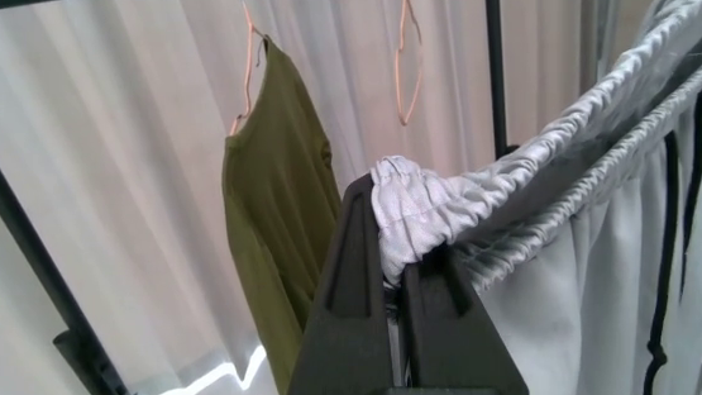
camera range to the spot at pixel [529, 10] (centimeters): 155
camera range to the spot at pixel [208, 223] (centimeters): 121
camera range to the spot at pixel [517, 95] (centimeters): 164
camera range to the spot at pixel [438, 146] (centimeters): 153
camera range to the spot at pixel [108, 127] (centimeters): 102
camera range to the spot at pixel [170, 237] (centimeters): 116
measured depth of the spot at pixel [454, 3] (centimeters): 139
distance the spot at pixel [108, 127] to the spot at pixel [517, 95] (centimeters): 142
